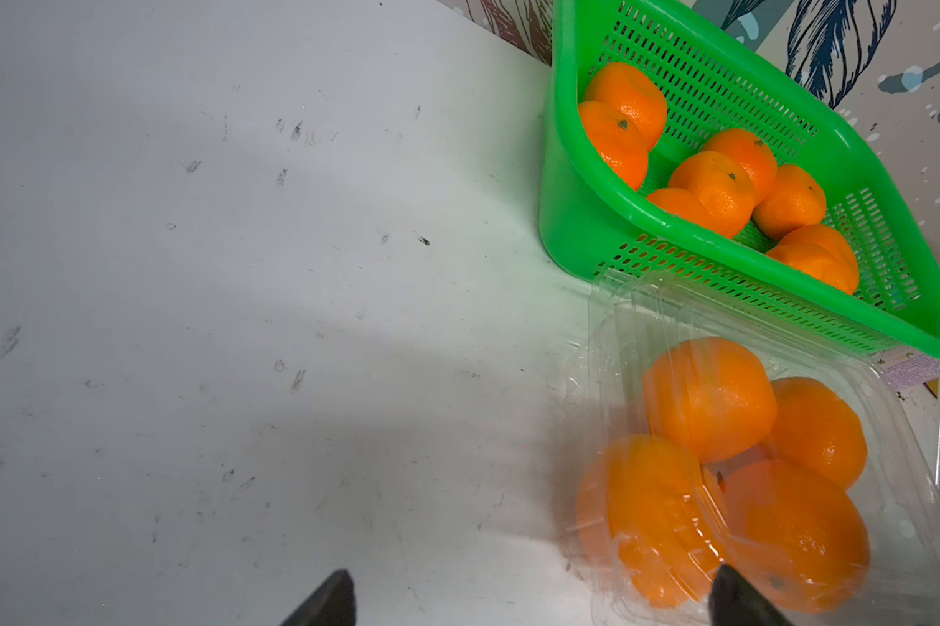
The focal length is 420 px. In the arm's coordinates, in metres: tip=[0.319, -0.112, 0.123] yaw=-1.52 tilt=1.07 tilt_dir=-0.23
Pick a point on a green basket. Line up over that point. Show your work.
Green basket: at (621, 22)
Spot straight below the gripper: (414, 598)
Gap right in the picture ≈ 0.099 m
Gap up in the picture ≈ 0.399 m
Picture right, in the arm's axes = (cos(yaw), sin(yaw)) = (cos(-1.52), sin(-1.52)) = (0.051, -0.999)
Picture up, in the arm's axes = (-sin(yaw), cos(yaw)) = (0.999, 0.051)
Move = gap right × picture right + gap up × picture up = 0.099 × (0.051, -0.999) + 0.399 × (0.999, 0.051) = (0.404, -0.079) m
Goal = tip + move = (0.319, -0.112) + (0.404, -0.079) = (0.723, -0.191) m
Distance to move = √(0.404² + (-0.079)²) = 0.412 m
Lined up before the move (within 0.02 m)? 0.412 ≥ 0.02, so no
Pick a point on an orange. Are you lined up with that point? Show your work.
Orange: at (621, 87)
Spot straight below the gripper: (414, 598)
Gap right in the picture ≈ 0.102 m
Gap up in the picture ≈ 0.335 m
Picture right, in the arm's axes = (cos(yaw), sin(yaw)) = (cos(-1.52), sin(-1.52)) = (0.051, -0.999)
Picture up, in the arm's axes = (-sin(yaw), cos(yaw)) = (0.999, 0.051)
Move = gap right × picture right + gap up × picture up = 0.102 × (0.051, -0.999) + 0.335 × (0.999, 0.051) = (0.340, -0.085) m
Goal = tip + move = (0.319, -0.112) + (0.340, -0.085) = (0.659, -0.197) m
Distance to move = √(0.340² + (-0.085)²) = 0.350 m
Lined up (within 0.02 m)? 0.350 ≥ 0.02, so no
